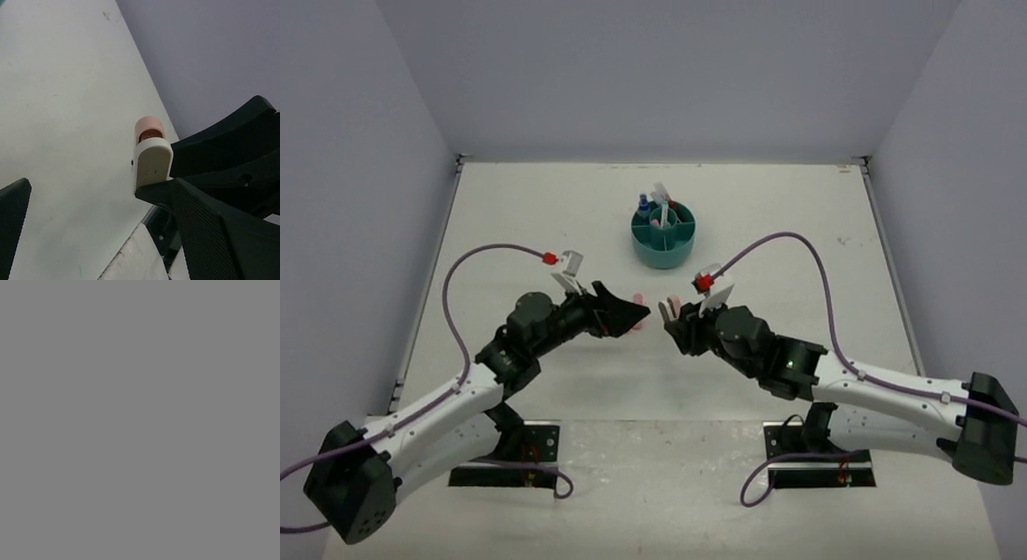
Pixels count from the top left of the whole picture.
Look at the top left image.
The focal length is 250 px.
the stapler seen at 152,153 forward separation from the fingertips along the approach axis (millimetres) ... 34
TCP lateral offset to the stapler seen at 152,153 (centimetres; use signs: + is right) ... 4
